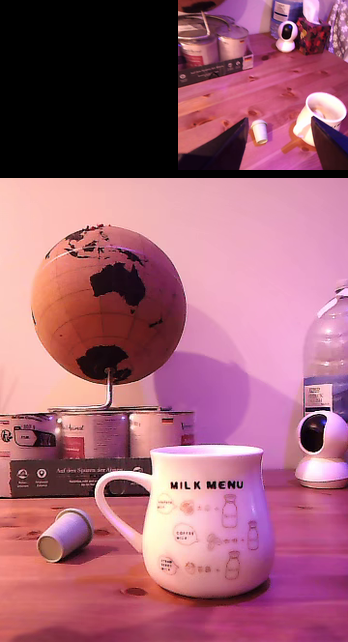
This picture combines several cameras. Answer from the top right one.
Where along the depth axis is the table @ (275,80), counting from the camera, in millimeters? 509 millimeters
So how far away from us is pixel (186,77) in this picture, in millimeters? 437 millimeters
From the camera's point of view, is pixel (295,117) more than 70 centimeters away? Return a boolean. false
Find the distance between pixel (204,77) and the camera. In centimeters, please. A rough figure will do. 47 centimeters
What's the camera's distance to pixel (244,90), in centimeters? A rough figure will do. 46 centimeters
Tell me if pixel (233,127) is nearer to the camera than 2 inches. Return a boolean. false
